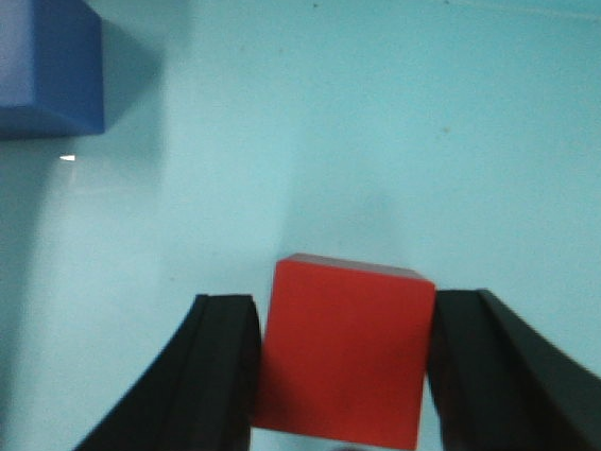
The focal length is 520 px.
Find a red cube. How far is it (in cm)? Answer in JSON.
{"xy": [345, 346], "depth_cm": 11.4}
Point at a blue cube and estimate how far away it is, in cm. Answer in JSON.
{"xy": [50, 32], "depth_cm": 13.0}
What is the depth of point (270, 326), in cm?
11.4
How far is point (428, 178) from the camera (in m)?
0.157
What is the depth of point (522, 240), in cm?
15.6
